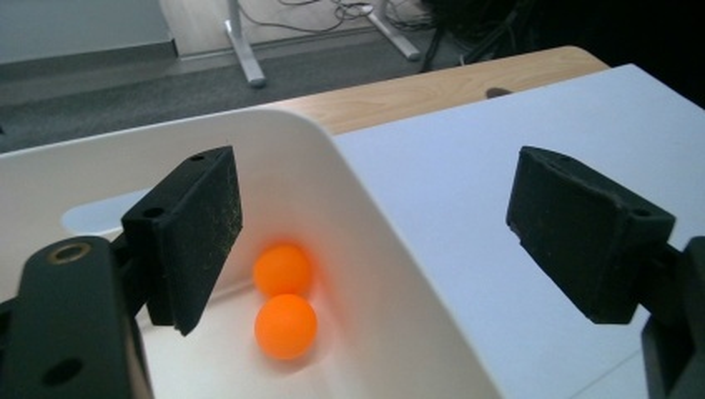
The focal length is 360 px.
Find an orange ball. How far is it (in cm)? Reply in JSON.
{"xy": [285, 321], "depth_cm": 23.3}
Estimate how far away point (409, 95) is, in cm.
49.0
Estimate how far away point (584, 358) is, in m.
0.269
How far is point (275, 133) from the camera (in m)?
0.188
